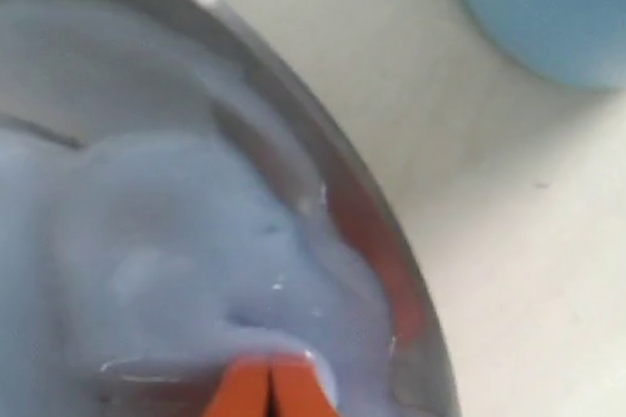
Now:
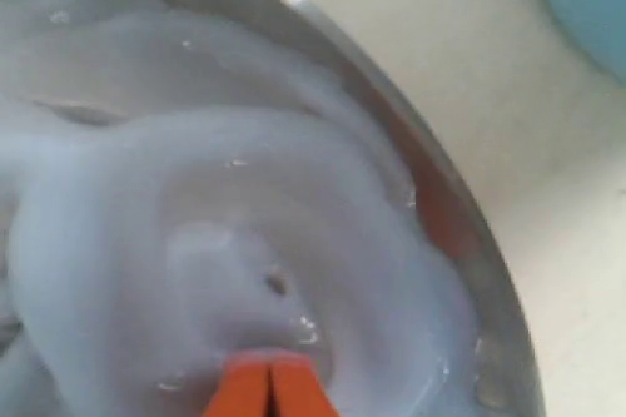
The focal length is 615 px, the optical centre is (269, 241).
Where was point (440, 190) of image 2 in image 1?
[351, 186]
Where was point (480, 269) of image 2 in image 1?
[394, 267]
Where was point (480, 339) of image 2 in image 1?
[394, 338]
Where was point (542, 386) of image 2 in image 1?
[458, 383]
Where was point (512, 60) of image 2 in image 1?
[425, 52]
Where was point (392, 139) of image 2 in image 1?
[301, 132]
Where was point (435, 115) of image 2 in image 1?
[345, 108]
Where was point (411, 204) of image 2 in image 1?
[322, 203]
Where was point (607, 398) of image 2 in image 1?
[523, 394]
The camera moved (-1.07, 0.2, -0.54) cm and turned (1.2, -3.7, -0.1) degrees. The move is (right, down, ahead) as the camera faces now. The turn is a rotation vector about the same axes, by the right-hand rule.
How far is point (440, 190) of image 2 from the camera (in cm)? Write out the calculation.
Match in image 1: (351, 186)
Lens distortion: small
Corrected for the turn = (351, 186) rotated by (-1.2, 3.7, 0.1) degrees = (392, 199)
Disparity in x = 392 - 440 = -48 px
Pixels from centre = 392 - 269 = 123 px
Depth = (focal length * move right - pixels from centre * move ahead) / disparity = (615 * (-1.07) - 123 * (-0.54)) / (-48) = (-658.05 - (-66.42)) / (-48) = -591.63 / (-48) = 12.3 cm
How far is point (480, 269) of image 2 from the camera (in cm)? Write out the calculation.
Match in image 1: (394, 267)
Lens distortion: small
Corrected for the turn = (394, 267) rotated by (-1.2, 3.7, 0.1) degrees = (436, 281)
Disparity in x = 436 - 480 = -44 px
Pixels from centre = 436 - 269 = 167 px
Depth = (focal length * move right - pixels from centre * move ahead) / disparity = (615 * (-1.07) - 167 * (-0.54)) / (-44) = (-658.05 - (-90.18)) / (-44) = -567.87 / (-44) = 12.9 cm
